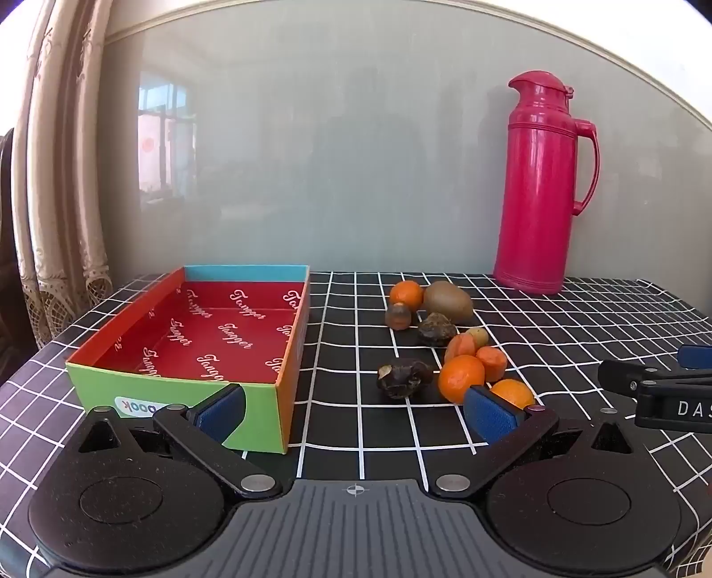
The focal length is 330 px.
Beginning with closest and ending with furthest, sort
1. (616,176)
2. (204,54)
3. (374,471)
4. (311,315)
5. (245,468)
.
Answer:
(245,468) → (374,471) → (311,315) → (204,54) → (616,176)

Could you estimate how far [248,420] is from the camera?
0.602ft

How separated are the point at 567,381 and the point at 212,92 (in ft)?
2.26

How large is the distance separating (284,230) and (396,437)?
0.45 m

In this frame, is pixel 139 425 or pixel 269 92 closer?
pixel 139 425

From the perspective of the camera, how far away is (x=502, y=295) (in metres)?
0.48

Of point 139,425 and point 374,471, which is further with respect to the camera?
point 374,471

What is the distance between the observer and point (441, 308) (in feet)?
1.24

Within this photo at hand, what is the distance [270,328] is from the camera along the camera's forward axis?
36.2cm

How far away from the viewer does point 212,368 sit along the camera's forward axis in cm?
28.3

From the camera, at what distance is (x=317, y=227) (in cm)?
57.7

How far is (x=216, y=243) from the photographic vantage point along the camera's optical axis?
58.1 cm

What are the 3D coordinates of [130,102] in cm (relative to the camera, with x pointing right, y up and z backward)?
(-45.2, 41.4, -45.9)

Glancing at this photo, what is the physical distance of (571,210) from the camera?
1.497 feet

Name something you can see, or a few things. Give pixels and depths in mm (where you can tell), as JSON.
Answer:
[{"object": "kiwi", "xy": [447, 301], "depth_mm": 373}, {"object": "curtain", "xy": [53, 178]}, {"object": "tall pink thermos jug", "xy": [540, 187], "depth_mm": 446}]

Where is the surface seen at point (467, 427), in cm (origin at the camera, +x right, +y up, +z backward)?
(8.5, -9.0, -22.9)

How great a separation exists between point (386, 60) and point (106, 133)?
22.85 inches

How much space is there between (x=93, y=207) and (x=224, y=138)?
29.3cm
